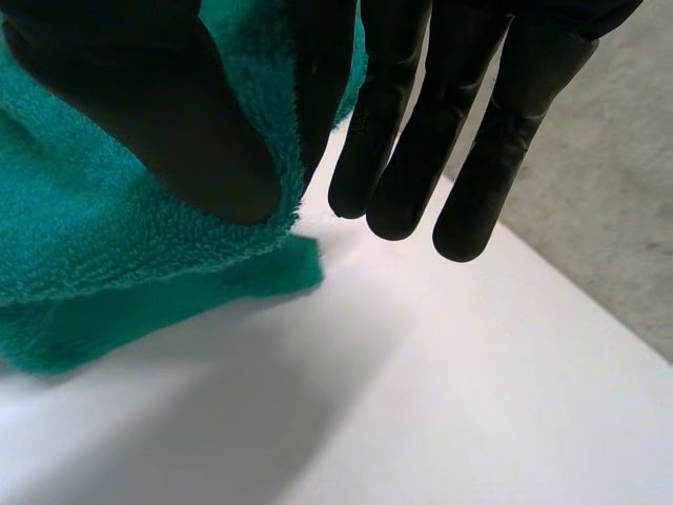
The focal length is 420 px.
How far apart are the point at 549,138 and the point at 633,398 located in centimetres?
35.7

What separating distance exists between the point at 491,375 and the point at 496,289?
0.137 meters

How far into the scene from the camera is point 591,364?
1.626ft

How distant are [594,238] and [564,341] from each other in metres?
0.185

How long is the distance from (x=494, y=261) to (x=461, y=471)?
308 mm

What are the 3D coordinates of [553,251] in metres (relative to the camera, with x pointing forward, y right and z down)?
(0.629, 0.337, 0.004)

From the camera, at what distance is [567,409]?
42.2 centimetres

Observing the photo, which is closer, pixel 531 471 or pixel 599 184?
pixel 531 471

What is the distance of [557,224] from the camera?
61.7 cm

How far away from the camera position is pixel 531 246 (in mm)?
642

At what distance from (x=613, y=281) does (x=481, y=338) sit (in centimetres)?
30.0

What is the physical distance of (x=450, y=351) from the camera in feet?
1.326

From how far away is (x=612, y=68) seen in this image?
0.537 meters

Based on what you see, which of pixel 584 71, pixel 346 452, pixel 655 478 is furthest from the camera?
pixel 584 71

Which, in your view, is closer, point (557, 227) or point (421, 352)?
point (421, 352)

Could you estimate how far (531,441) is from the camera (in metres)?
0.373

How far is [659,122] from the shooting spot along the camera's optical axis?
52.5cm

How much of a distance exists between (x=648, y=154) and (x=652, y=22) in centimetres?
15.9

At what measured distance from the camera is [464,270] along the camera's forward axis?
20.06 inches

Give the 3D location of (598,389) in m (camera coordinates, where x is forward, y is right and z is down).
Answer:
(0.470, 0.304, 0.161)

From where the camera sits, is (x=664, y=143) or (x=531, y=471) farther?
(x=664, y=143)

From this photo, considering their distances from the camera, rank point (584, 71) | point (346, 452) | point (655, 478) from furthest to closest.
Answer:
point (584, 71) > point (655, 478) > point (346, 452)

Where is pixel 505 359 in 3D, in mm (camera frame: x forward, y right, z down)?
(432, 181, 115)
